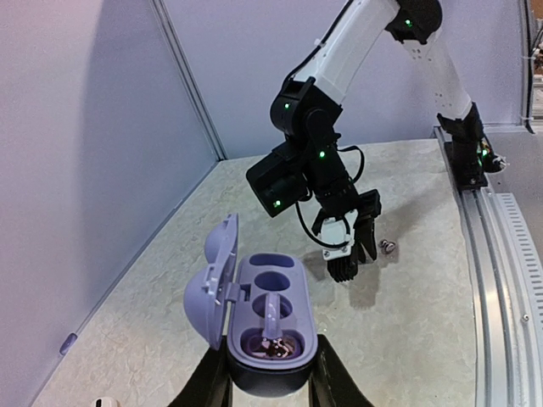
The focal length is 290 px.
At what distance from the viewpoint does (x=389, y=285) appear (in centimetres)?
39.3

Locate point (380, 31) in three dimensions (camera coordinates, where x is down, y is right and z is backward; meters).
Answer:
(-0.221, 0.146, -0.317)

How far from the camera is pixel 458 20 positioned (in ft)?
1.732

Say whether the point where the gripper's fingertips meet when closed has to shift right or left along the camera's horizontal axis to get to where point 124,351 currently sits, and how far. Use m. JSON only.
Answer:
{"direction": "left", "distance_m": 0.263}

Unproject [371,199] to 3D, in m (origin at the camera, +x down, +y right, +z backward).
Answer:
(0.000, 0.144, -0.392)

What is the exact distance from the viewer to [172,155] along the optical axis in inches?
33.27

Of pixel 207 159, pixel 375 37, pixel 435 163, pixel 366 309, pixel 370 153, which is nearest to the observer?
pixel 375 37

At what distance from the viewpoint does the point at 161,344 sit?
42.6 centimetres

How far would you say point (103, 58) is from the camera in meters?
0.604

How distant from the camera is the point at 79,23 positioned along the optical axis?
0.523 metres

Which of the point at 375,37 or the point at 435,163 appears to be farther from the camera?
the point at 435,163

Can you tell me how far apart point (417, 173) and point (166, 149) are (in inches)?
27.02

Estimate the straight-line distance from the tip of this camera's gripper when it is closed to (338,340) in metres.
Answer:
0.307

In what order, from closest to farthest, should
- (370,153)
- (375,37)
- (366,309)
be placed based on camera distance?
(375,37), (366,309), (370,153)

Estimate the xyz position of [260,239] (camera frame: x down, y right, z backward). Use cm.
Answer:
(8.1, -1.9, -58.2)

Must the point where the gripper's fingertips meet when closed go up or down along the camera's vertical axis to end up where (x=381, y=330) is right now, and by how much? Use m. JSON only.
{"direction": "down", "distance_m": 0.123}

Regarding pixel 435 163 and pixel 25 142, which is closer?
pixel 25 142

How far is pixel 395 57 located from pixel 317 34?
22.0 cm

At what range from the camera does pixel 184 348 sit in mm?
410

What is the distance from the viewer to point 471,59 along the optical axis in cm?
57.3

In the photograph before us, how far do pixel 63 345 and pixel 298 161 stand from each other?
2.054ft

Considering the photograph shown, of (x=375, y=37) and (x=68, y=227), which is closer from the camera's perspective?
(x=375, y=37)

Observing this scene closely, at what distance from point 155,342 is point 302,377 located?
0.459 meters

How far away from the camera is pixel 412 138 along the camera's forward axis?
0.771 m

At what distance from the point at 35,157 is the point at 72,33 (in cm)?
32.1

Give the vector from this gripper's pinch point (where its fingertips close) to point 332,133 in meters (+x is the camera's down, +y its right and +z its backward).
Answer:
(-0.132, 0.075, -0.242)

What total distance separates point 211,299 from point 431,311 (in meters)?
0.374
